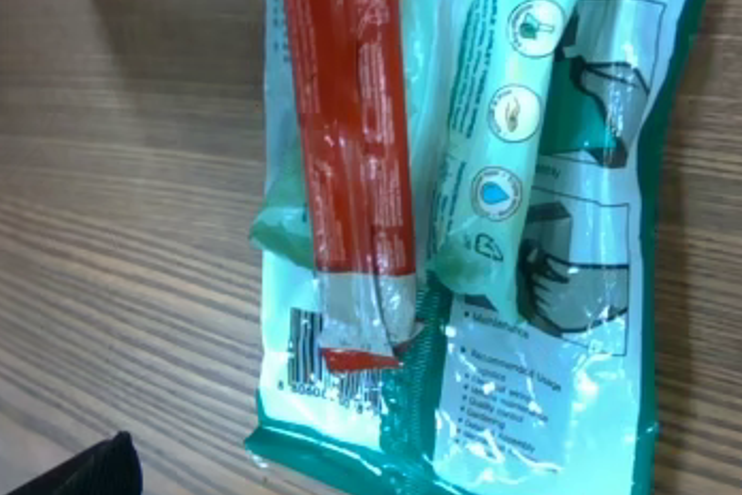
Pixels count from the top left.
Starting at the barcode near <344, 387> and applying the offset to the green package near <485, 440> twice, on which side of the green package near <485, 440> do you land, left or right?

Right.

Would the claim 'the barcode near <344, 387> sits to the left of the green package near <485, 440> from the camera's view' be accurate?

Yes.

